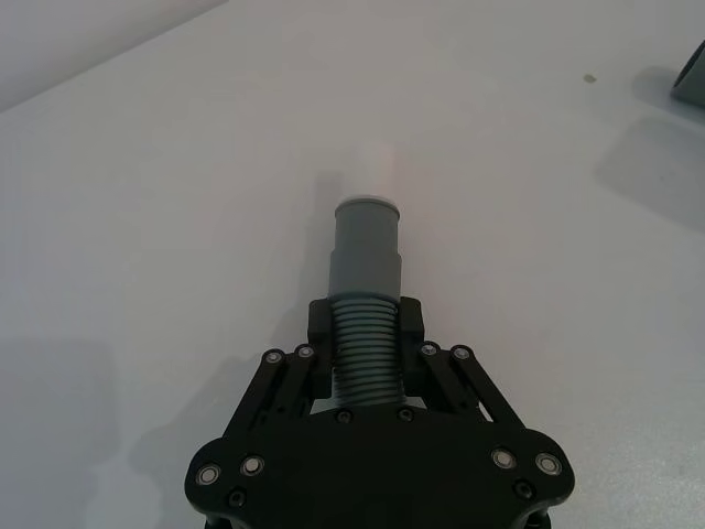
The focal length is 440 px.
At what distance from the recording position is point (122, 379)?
16.3cm

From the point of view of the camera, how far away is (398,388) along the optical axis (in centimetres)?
14.7

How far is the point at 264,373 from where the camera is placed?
14.2cm

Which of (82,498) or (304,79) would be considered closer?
(82,498)

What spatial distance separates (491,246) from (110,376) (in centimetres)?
16.1

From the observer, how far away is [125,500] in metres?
0.146

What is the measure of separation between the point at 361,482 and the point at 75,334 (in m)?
0.137

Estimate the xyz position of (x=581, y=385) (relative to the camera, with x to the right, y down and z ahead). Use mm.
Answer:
(88, 46, 165)

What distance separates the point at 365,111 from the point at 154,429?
0.558ft

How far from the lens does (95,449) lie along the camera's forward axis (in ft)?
0.501

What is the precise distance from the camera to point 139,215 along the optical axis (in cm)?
19.3

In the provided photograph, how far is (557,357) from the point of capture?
0.169 meters

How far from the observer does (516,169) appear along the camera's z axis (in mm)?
205

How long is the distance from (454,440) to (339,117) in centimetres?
16.7

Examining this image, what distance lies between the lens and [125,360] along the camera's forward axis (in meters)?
0.166

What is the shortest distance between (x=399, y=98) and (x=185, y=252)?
0.130 m

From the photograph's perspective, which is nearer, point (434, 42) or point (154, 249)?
point (154, 249)

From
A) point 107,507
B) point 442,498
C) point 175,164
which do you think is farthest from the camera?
point 175,164

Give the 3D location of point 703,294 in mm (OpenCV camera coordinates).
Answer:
(152, 12, 185)

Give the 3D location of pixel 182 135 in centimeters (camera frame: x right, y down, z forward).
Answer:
(-8.5, -6.6, 21.6)

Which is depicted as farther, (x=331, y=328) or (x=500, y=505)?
(x=331, y=328)

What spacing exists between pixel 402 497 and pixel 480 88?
0.676ft

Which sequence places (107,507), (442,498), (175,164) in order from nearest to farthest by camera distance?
(442,498) → (107,507) → (175,164)
